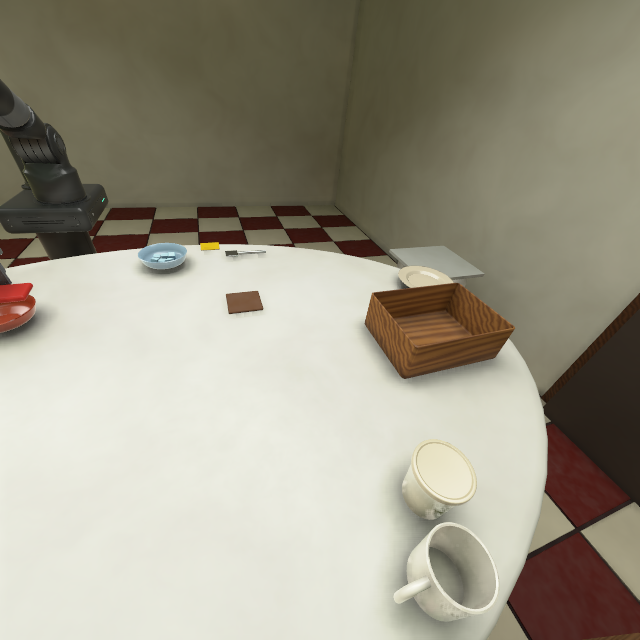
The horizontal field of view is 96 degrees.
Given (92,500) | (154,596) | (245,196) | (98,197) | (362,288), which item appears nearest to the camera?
(154,596)

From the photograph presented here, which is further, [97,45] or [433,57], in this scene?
[97,45]

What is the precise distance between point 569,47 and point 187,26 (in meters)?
2.928

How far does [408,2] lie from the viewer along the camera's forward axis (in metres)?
2.200

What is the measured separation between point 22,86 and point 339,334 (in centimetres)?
365.8

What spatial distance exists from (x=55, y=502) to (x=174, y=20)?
3.620 meters

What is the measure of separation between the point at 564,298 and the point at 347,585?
1.682 metres

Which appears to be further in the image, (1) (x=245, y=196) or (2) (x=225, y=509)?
(1) (x=245, y=196)

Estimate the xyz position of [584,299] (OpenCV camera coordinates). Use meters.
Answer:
(1.274, -0.099, 1.385)

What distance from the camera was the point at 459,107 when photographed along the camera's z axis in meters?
1.899

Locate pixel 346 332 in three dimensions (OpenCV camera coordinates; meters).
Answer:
(0.075, 0.035, 0.810)

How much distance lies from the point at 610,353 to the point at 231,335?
1.552 m

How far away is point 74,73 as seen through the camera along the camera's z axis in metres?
2.486

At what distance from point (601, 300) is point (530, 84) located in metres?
1.154

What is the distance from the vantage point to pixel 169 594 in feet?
1.221

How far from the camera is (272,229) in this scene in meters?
3.120

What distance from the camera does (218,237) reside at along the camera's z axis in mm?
2838

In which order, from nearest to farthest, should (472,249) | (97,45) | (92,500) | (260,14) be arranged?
1. (92,500)
2. (472,249)
3. (97,45)
4. (260,14)

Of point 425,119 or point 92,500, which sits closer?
point 92,500

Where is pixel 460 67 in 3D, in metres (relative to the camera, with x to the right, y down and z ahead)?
(0.904, -1.625, 1.852)

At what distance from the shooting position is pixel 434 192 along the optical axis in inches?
86.97

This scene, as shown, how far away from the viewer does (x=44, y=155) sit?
963 mm

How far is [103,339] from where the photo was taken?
0.704 metres
